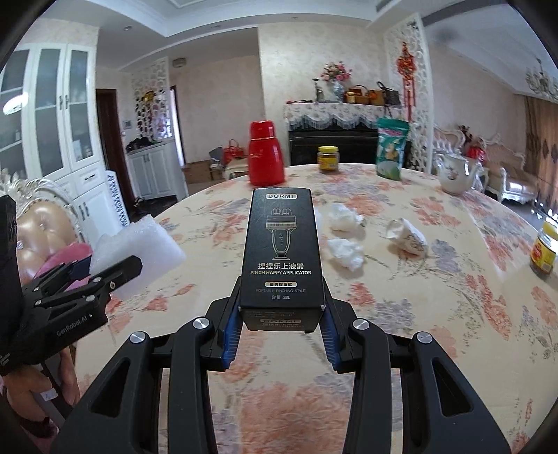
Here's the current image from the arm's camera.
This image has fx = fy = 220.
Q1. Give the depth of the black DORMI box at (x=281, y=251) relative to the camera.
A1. 11 centimetres.

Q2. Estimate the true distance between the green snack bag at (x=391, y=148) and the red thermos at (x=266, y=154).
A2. 47 centimetres.

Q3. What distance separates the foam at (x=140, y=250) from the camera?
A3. 16 centimetres.

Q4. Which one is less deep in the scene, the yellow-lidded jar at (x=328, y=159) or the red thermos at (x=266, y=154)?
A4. The red thermos.

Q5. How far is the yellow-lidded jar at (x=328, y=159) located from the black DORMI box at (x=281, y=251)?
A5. 79 centimetres.

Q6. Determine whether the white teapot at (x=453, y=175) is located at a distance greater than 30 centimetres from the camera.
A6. Yes.

